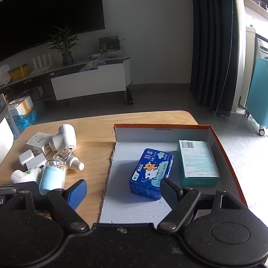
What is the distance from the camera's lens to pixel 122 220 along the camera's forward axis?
20.6 cm

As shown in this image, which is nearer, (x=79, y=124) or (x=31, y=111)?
(x=79, y=124)

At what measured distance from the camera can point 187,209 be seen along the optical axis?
0.220 feet

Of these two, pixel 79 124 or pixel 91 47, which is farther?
pixel 91 47

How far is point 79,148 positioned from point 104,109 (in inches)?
39.53

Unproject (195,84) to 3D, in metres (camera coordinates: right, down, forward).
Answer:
(0.610, -0.494, 1.391)

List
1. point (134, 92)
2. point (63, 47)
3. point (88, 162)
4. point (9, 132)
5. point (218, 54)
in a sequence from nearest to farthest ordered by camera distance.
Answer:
point (88, 162), point (9, 132), point (218, 54), point (63, 47), point (134, 92)

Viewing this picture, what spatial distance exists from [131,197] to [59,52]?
152.8 centimetres

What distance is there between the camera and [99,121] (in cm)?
44.1

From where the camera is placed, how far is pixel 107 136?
0.379 meters

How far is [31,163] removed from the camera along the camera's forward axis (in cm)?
27.6

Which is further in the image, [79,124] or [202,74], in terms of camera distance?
[202,74]

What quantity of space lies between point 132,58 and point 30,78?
0.978 meters

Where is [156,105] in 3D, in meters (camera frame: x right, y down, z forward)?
(0.201, -0.249, 1.323)

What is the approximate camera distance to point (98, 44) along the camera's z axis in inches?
50.32

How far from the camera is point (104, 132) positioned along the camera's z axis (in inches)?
15.48

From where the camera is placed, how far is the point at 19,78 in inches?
45.69

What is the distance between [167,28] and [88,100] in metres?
1.079

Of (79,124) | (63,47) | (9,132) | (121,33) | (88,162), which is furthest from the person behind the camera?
(121,33)

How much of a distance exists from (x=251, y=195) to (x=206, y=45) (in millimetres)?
1125

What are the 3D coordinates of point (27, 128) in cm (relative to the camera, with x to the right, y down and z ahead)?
(-37.5, -2.7, 45.1)

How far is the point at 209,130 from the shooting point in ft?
1.037

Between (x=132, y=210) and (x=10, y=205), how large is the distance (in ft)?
0.632
